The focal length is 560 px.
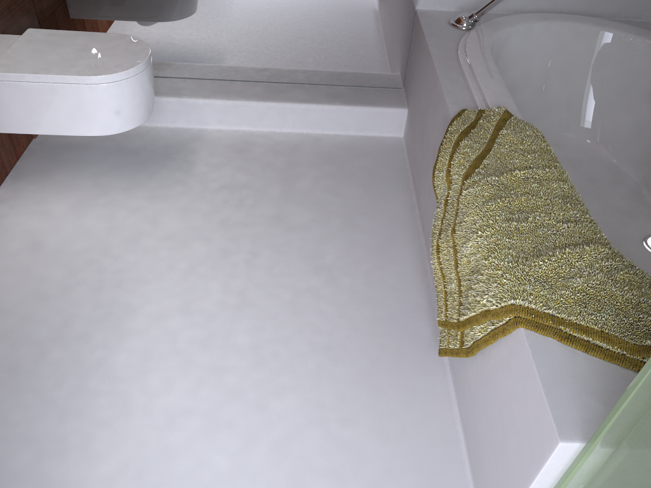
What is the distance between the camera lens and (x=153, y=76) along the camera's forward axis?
6.00 ft

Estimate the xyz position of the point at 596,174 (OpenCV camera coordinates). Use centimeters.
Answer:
(99, -26, 207)

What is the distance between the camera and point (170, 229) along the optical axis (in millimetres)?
1829

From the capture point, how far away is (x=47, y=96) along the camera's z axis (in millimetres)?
1686

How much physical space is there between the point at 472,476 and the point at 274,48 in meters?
1.71

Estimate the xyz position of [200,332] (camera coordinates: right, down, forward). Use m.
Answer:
(-0.34, 0.24, 1.53)

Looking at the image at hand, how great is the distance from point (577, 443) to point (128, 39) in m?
1.73

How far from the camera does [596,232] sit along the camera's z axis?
1.13m

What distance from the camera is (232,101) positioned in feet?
7.28

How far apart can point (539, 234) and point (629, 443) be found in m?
0.47

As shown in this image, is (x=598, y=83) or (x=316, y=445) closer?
(x=316, y=445)

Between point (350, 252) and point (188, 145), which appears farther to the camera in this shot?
point (188, 145)

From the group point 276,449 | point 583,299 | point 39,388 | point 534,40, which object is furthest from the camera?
point 534,40

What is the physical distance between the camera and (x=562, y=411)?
2.93ft

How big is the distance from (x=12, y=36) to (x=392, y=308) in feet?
5.04

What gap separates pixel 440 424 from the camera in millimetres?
1366

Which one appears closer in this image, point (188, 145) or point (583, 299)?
point (583, 299)

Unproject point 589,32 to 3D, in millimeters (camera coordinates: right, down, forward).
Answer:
(960, -770, 2054)

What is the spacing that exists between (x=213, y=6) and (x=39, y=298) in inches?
48.8

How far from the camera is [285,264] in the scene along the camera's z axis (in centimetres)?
174

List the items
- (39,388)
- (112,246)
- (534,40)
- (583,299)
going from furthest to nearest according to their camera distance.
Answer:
(534,40), (112,246), (39,388), (583,299)

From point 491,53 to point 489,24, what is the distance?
0.76ft

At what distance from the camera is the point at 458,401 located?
1393mm
